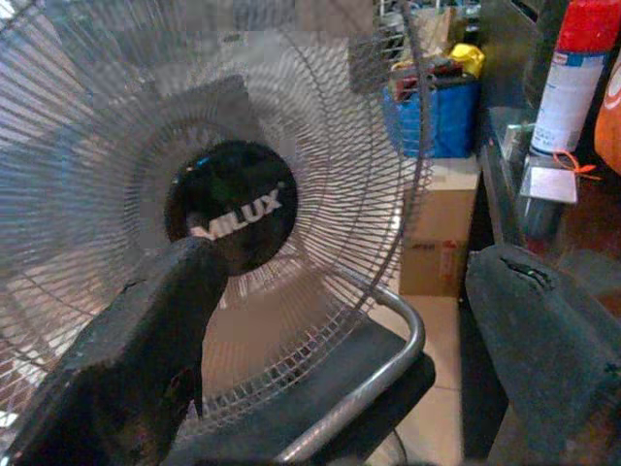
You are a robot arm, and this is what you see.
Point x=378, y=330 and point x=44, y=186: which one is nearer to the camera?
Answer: point x=44, y=186
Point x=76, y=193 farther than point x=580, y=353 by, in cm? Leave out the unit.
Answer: 14
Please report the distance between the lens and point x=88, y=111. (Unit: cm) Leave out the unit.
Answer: 19
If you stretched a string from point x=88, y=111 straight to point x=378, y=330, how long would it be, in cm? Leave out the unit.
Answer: 45
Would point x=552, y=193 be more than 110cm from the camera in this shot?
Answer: No.
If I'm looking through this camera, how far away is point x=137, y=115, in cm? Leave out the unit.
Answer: 21
